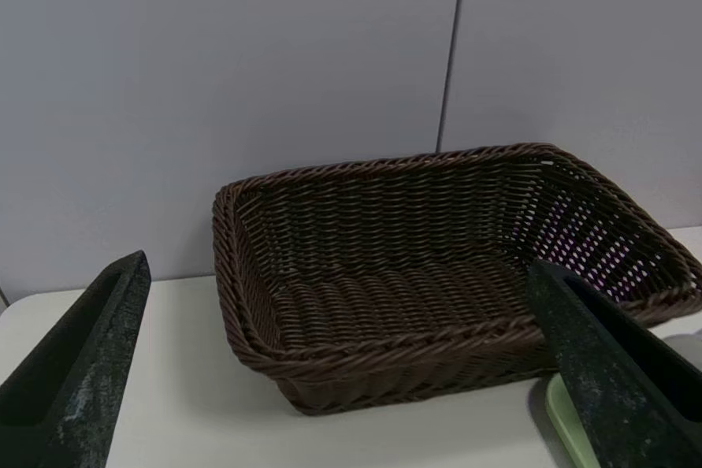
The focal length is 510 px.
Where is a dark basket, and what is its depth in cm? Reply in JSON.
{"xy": [377, 250], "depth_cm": 45.0}
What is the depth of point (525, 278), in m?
0.439
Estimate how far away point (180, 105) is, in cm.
38.1
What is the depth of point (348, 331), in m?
0.404
